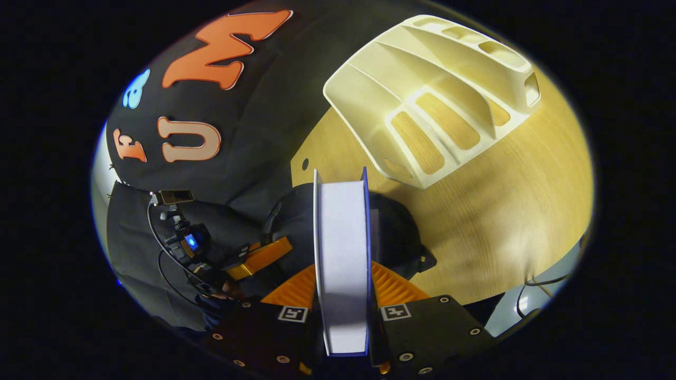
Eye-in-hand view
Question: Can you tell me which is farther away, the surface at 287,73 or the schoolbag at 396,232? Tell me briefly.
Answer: It's the surface at 287,73.

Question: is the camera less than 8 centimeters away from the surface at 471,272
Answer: No.

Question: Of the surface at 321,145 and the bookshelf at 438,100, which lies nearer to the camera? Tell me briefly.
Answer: The bookshelf at 438,100 is in front.

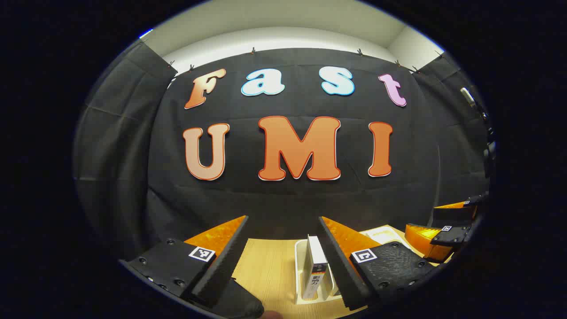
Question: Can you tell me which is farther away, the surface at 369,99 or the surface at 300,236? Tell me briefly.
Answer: It's the surface at 300,236.

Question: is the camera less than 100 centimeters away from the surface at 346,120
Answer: Yes.

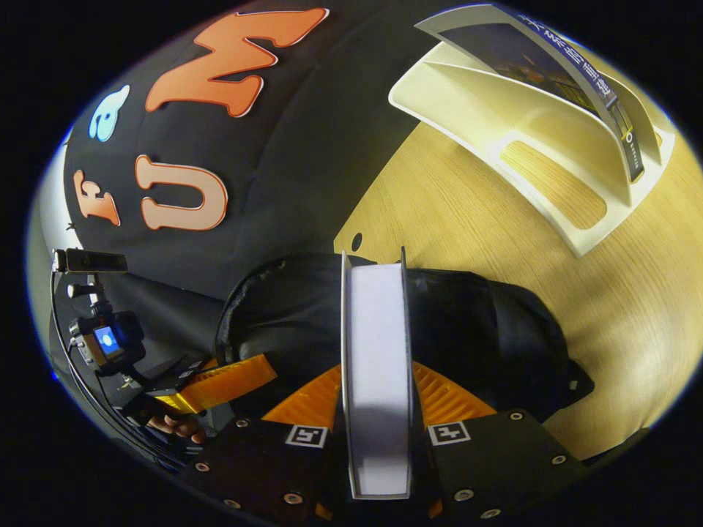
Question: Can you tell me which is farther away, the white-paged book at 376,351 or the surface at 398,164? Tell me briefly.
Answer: It's the surface at 398,164.

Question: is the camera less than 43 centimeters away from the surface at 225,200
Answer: No.

